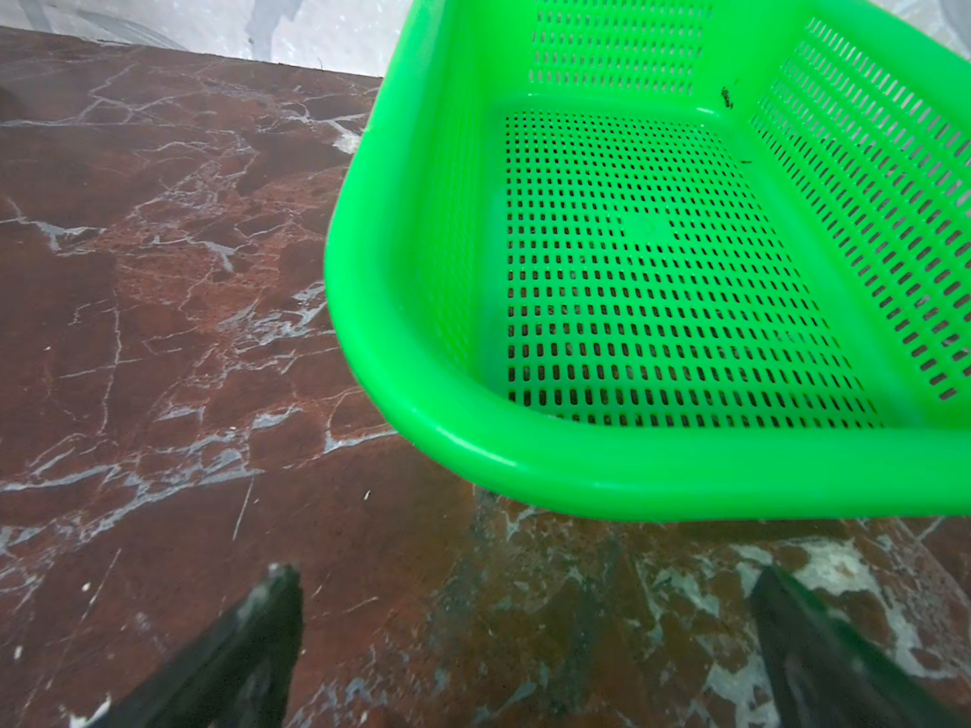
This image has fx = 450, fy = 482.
> In the end effector's frame, what displacement reaches the green basket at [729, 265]? Round it.
Right 5 inches / up 0 inches / forward 7 inches
